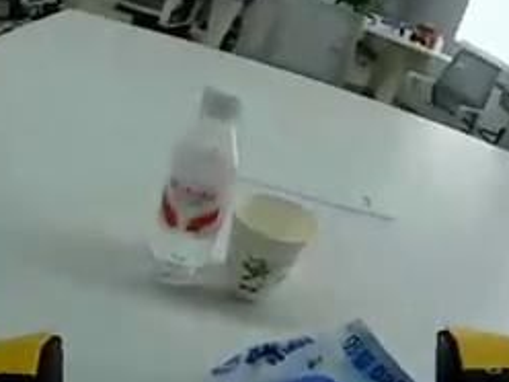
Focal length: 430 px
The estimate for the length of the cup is 92 millimeters.
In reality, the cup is 59 millimeters wide.
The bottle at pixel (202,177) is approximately 47 millimeters in width.
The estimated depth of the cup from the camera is 361 millimeters.
